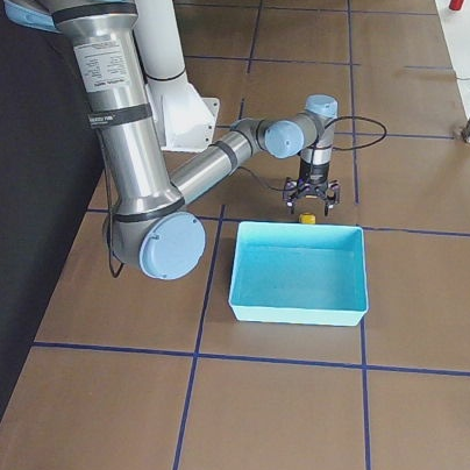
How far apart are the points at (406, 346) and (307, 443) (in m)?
0.327
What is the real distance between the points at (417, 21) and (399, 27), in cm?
9.2
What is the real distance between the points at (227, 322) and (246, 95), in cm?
89.0
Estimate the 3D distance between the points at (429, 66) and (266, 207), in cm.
95.0
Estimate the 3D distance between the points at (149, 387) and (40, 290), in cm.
48.9
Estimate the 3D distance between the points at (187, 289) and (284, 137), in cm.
47.9
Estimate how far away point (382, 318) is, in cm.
107.9
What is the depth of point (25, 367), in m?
1.011
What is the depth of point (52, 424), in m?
0.937
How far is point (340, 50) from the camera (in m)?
1.767
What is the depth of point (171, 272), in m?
0.706
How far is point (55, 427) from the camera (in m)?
0.933
